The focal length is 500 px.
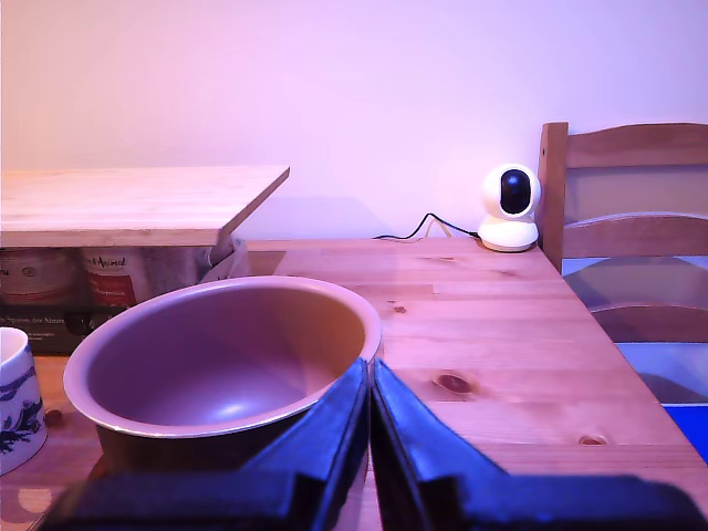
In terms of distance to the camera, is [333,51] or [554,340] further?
[333,51]

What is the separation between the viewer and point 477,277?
71.2 cm

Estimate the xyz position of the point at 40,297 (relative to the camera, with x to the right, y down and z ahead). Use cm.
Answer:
(-30.7, 3.0, 48.5)

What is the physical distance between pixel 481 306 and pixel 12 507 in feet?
1.621

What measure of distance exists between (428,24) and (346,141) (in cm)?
21.0

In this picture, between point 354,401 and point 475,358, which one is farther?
point 475,358

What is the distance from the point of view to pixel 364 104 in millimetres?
801

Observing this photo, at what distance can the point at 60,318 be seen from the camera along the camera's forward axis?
1.584ft

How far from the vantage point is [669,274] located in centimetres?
85.0

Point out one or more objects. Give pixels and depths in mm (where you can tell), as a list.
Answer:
- pot (220,354)
- chair (631,220): 806 mm
- shelf (134,205)

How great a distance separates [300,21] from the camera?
75.5cm

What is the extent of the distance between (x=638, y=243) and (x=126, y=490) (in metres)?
0.903

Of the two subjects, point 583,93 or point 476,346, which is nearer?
point 476,346

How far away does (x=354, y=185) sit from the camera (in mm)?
848

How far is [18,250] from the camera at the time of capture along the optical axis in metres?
0.459

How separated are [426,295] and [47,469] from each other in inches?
17.47

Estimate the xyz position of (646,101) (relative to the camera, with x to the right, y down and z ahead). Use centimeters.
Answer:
(44.5, -25.6, 78.8)

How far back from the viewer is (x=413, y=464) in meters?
0.082
